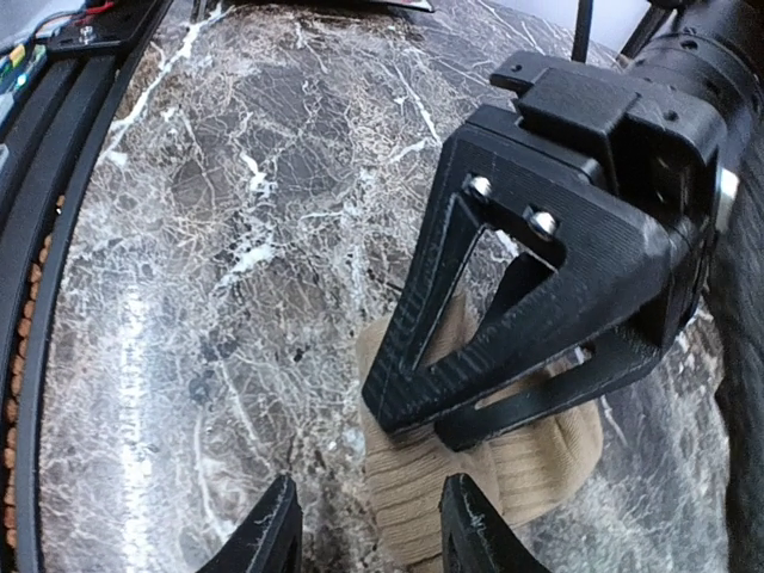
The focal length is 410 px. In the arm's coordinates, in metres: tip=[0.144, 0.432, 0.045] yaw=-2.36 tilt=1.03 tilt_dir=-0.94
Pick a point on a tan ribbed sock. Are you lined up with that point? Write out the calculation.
Tan ribbed sock: at (531, 468)
Where the gripper would land if lowered straight down: (345, 500)
Gap right in the image ~ 0.067 m
Gap up in the image ~ 0.008 m
Image right, in the arm's axes = (cos(yaw), sin(yaw)) = (cos(-2.36), sin(-2.36)) = (-0.710, -0.704)
Image up, in the arm's axes = (-sin(yaw), cos(yaw)) = (0.704, -0.710)
Move = gap right * image right + gap up * image up = 0.067 * (-0.710, -0.704) + 0.008 * (0.704, -0.710) = (-0.042, -0.053) m
New position = tip + move = (0.144, 0.432) + (-0.042, -0.053) = (0.102, 0.379) m
Length of the move = sqrt((-0.042)**2 + (-0.053)**2) = 0.068 m
Lined up (within 0.02 m)? 0.068 >= 0.02, so no
